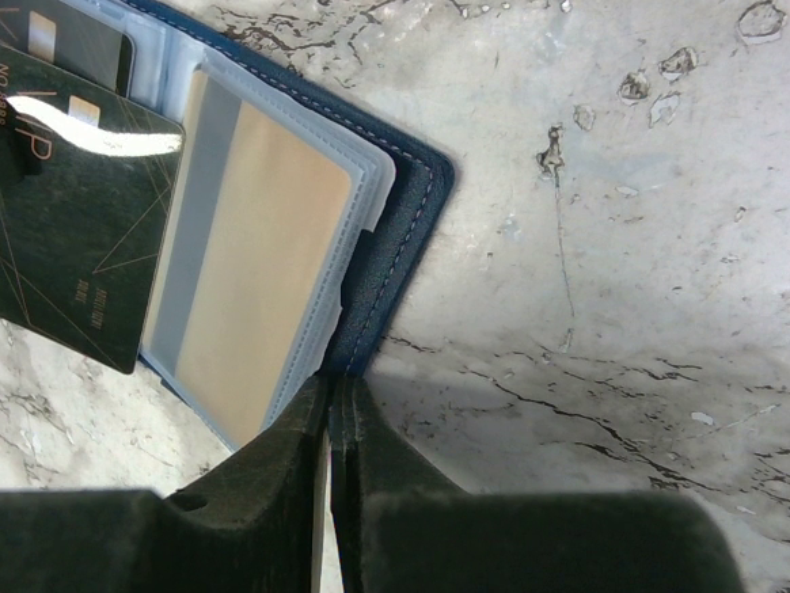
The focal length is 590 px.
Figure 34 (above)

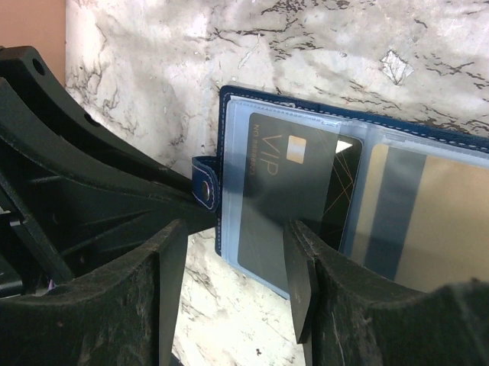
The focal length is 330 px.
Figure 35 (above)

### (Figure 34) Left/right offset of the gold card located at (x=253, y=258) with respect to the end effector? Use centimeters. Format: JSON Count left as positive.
{"left_cm": 1.9}

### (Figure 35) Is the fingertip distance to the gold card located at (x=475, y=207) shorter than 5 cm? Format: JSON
{"answer": false}

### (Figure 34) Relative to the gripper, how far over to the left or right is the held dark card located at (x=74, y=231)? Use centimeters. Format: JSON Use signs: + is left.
{"left_cm": 7.4}

